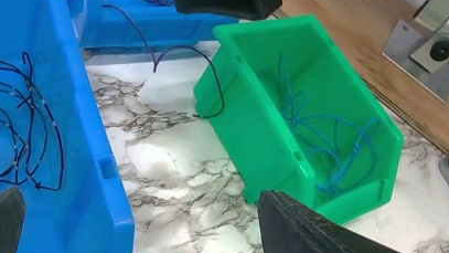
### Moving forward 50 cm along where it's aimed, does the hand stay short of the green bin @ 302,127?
no

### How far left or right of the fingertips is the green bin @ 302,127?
14.7 cm right.

